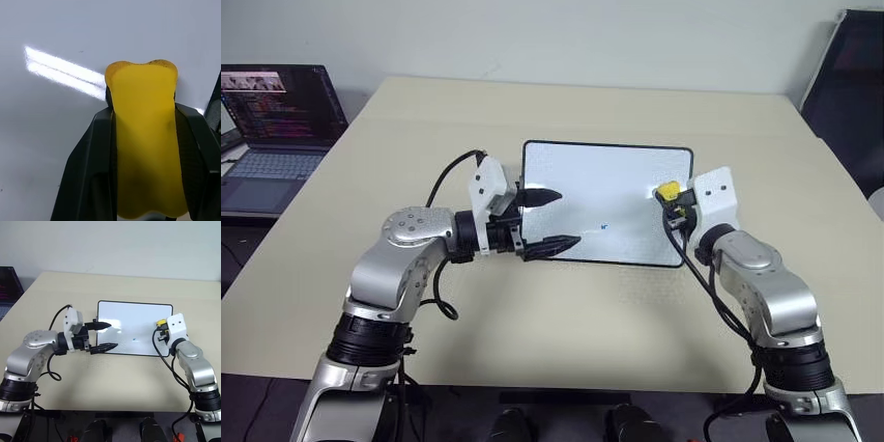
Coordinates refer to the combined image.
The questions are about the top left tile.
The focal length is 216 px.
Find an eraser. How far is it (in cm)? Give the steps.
Position in the image: (144, 132)
Edges: (140, 64), (151, 211)
Apparent span = sqrt((151 - 140)^2 + (211 - 64)^2) = 147 px
Real span: about 6.4 cm
Distance from the camera = focal length * real span / apparent span = 216 * 6.4 / 147 = 9.4 cm
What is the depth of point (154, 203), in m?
0.087
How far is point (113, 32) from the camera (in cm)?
12.6
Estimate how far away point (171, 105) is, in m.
0.097
